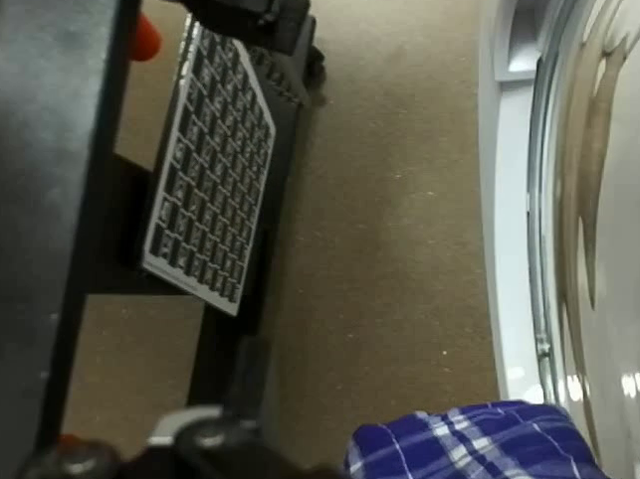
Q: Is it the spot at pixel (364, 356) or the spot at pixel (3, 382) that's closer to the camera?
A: the spot at pixel (3, 382)
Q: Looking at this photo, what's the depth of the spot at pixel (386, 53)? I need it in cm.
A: 97.7 centimetres
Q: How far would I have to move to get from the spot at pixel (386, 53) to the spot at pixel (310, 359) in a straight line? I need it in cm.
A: 41.5 centimetres
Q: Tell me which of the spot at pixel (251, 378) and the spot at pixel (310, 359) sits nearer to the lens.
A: the spot at pixel (251, 378)
